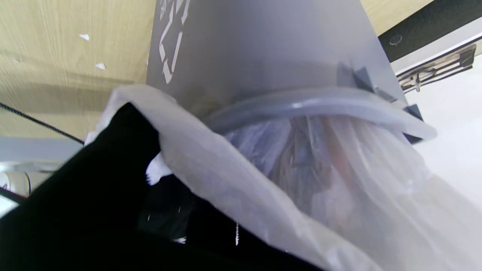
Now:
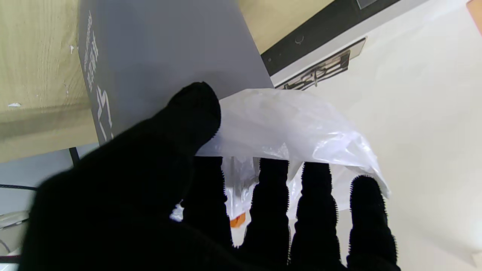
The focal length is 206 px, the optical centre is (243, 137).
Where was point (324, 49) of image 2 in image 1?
[432, 47]
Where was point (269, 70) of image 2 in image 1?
hidden
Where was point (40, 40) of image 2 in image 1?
out of view
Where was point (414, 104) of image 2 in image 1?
out of view
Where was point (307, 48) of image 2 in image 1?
[406, 49]
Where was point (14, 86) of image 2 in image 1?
[105, 40]
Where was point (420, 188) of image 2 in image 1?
out of view
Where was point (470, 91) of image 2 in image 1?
out of view
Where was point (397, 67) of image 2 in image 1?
out of view
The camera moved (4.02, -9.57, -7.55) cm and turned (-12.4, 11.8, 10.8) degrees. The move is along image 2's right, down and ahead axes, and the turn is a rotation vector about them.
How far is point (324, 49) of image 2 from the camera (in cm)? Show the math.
In image 1: (432, 47)
Lens distortion: small
Corrected for the turn = (432, 47) rotated by (12.4, -11.8, -10.8) degrees = (362, -25)
Disparity in y = -25 - 49 = -74 px
Pixels from centre = -25 - 137 = -162 px
Depth = (focal length × move down - pixels from centre × move ahead) / disparity = (206 × (-9.57) - (-162) × (-7.55)) / (-74) = (-1971.42 - 1223.1) / (-74) = -3194.52 / (-74) = 43.2 cm
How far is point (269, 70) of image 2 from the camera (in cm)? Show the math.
In image 1: hidden, so can't triangulate
Depth ≈ 52.2 cm
